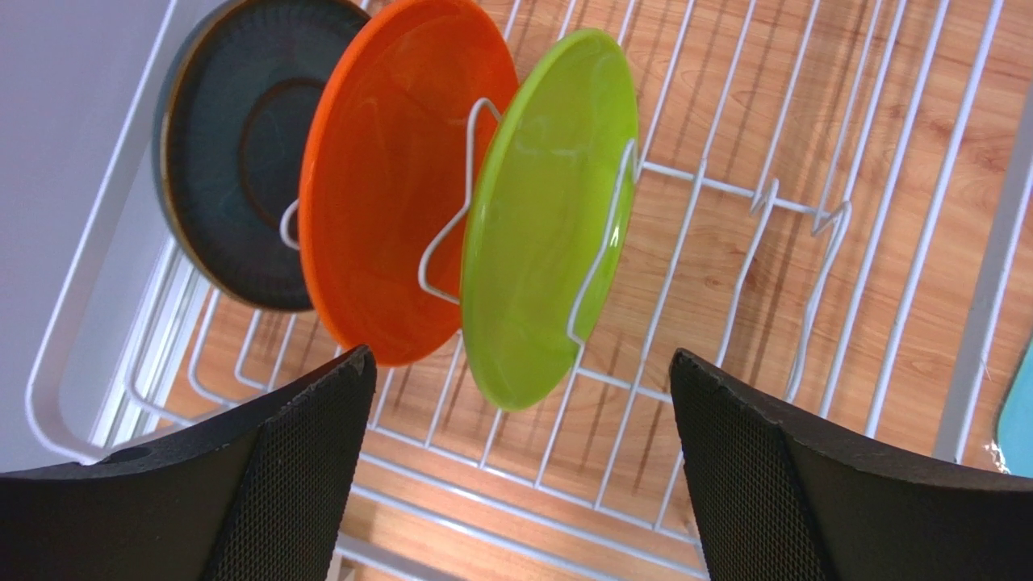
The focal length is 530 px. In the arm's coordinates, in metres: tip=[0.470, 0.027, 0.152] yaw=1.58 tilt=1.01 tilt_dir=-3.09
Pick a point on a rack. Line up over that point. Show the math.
Rack: pixel (776, 205)
Going straight down, the gripper lands at: (533, 362)
Error right in the image ≈ 0.129 m
Error up in the image ≈ 0.086 m
Image right, in the arm's axes = (cos(yaw), sin(yaw)) = (cos(1.58), sin(1.58)) = (-0.009, 1.000)
Image up, in the arm's axes = (-sin(yaw), cos(yaw)) = (-1.000, -0.009)
Move = error right * image right + error up * image up = 0.129 * (-0.009, 1.000) + 0.086 * (-1.000, -0.009) = (-0.087, 0.128) m
New position = tip + move = (0.470, 0.027) + (-0.087, 0.128) = (0.383, 0.155) m
Length of the move = sqrt((-0.087)^2 + 0.128^2) = 0.155 m
Already lined up (within 0.02 m)? 0.155 >= 0.02, so no
